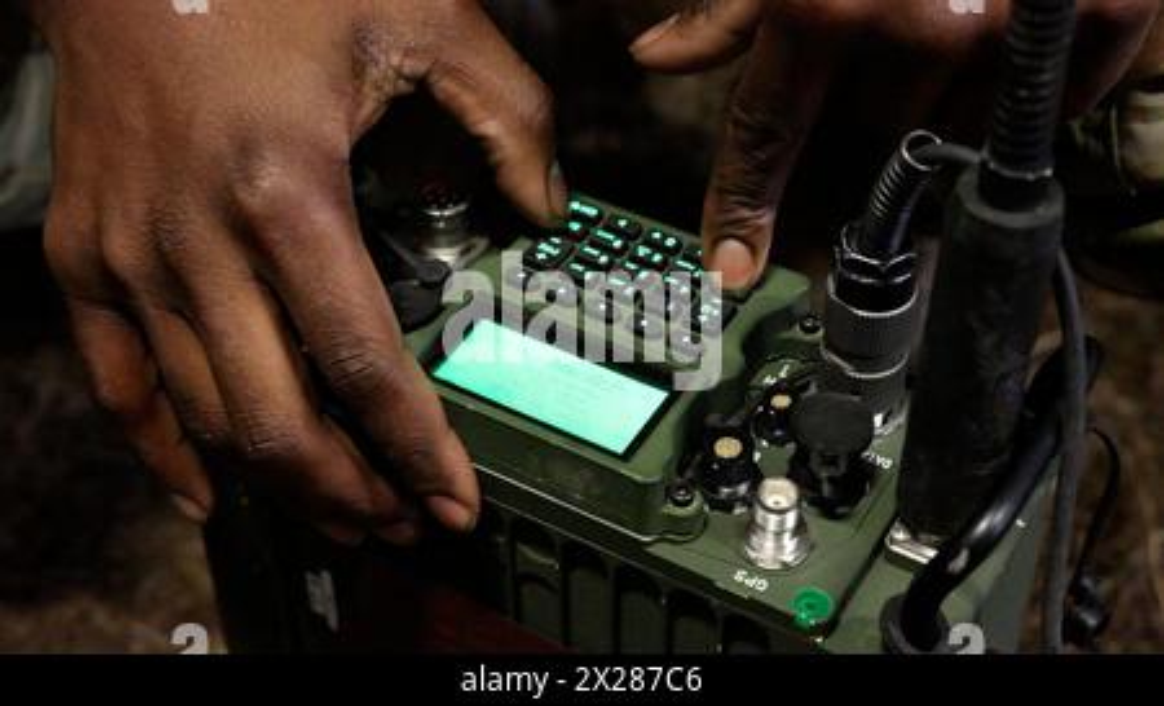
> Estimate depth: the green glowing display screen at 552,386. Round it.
~71cm
